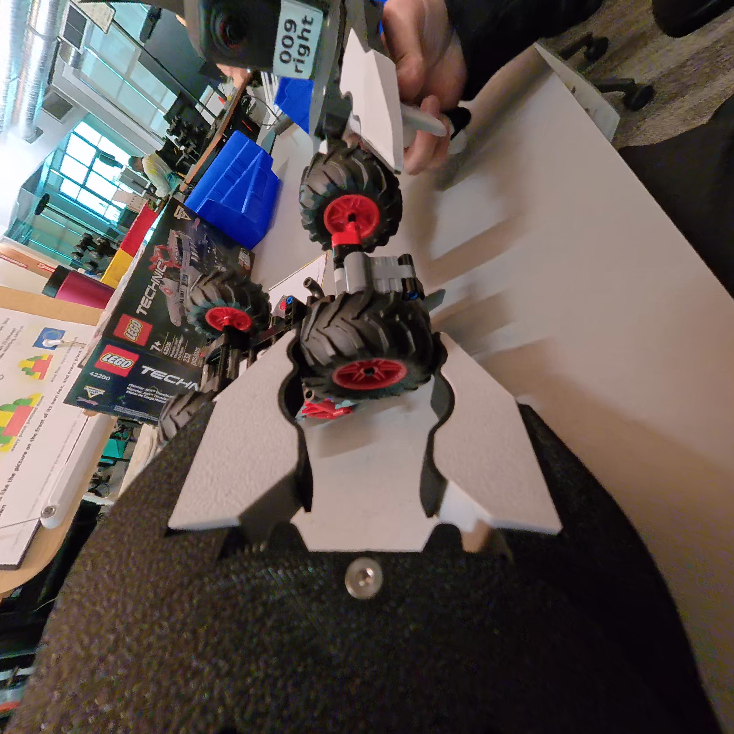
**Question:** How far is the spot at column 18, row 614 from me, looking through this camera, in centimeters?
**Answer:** 110.6

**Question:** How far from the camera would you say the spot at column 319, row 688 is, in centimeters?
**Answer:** 3.9

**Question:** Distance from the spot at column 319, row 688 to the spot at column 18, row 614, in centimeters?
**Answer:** 184.8

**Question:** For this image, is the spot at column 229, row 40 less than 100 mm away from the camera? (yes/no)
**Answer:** no

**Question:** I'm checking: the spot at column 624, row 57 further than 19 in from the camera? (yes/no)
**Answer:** yes

